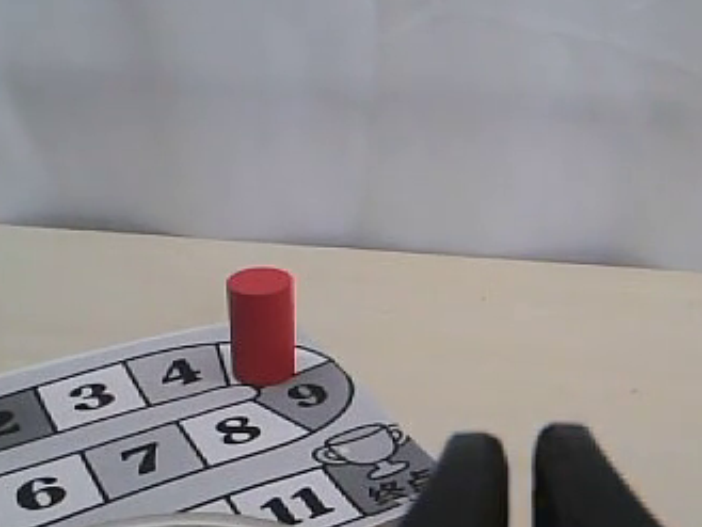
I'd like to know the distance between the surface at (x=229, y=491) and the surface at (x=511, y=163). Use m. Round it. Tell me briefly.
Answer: It comes to 0.31 metres.
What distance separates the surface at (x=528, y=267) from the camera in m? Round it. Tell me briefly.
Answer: That's 0.70 metres.
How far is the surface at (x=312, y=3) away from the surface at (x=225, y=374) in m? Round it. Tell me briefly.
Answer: About 0.24 metres, straight-line.
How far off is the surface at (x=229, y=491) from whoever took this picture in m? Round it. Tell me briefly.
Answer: It's 0.49 metres away.
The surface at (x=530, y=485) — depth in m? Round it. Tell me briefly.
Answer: I'd say 0.49 metres.
